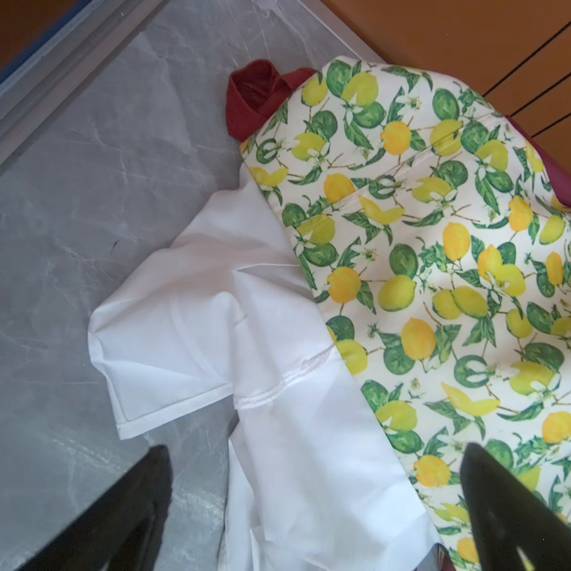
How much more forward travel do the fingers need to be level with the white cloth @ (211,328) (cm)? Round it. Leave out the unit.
9
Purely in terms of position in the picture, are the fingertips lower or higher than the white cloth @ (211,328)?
lower
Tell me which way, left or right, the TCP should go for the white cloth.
left
